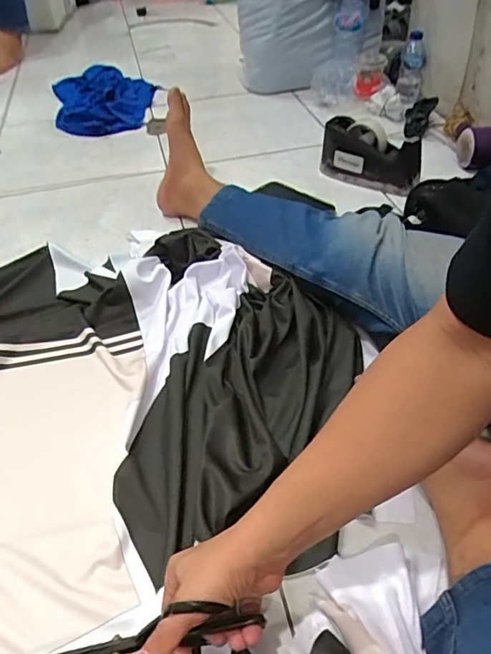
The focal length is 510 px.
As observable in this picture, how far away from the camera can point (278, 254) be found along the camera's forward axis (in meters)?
0.760

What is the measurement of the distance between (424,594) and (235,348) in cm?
34.9

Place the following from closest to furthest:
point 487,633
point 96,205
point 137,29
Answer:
point 487,633, point 96,205, point 137,29

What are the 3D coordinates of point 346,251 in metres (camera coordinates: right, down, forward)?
(0.131, -0.098, 0.667)

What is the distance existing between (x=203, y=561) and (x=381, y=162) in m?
0.816

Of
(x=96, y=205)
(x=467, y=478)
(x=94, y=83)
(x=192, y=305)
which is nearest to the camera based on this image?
(x=467, y=478)

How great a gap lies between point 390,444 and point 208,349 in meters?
0.356

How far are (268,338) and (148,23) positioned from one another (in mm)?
1901

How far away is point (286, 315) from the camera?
2.392 ft

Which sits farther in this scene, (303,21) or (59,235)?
(303,21)

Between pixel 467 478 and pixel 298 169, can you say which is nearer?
pixel 467 478

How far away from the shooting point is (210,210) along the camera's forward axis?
0.868 m

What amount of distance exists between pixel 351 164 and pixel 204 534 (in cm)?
75.8

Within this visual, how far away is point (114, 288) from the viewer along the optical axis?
781 millimetres

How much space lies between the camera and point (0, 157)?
48.49 inches

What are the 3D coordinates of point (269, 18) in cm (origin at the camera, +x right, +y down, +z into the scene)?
(5.9, -75.5, 125.7)

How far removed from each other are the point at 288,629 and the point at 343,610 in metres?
0.053

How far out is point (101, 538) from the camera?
0.522 m

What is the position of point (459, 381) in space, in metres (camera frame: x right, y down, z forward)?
(0.154, 0.040, 0.371)

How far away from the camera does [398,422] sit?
1.250 feet

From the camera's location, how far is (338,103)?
126.2cm

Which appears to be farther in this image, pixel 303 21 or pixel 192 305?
pixel 303 21

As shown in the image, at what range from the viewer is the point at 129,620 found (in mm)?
470
